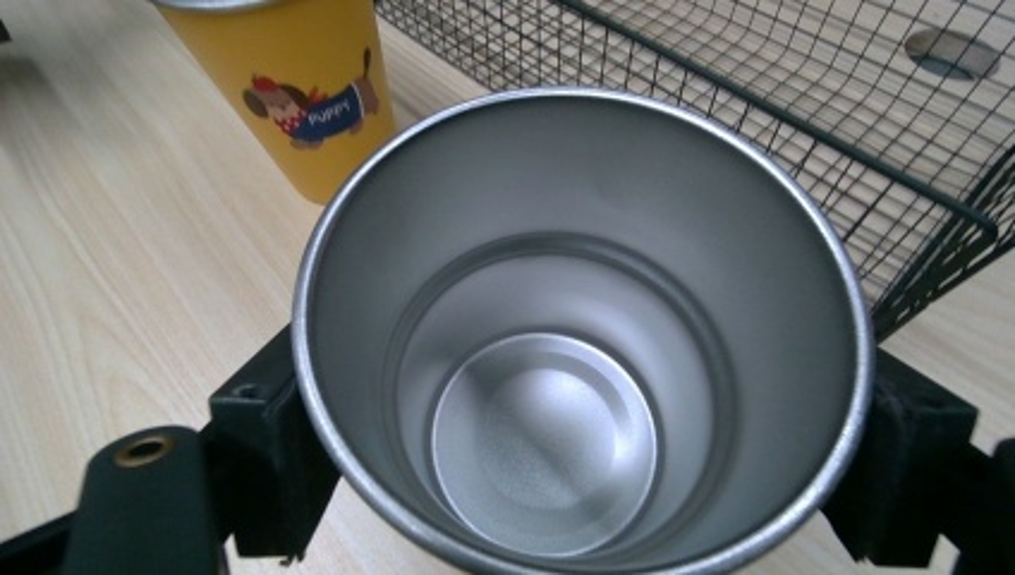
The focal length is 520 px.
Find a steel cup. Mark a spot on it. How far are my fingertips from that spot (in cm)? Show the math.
Where the fingertips would meet: at (548, 317), depth ≈ 11.2 cm
Steel cup: at (580, 334), depth ≈ 11.9 cm
Forward = object depth − fingertip depth = 11.9 − 11.2 = 0.7 cm
Right of the fingertips ≈ 0.8 cm
Down from the fingertips ≈ 0.4 cm
Straight-line distance = √(forward² + right² + down²) = √(0.7² + 0.8² + 0.4²) = 1.1 cm
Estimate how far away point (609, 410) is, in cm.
11.5
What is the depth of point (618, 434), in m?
0.111
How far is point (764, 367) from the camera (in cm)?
7.6
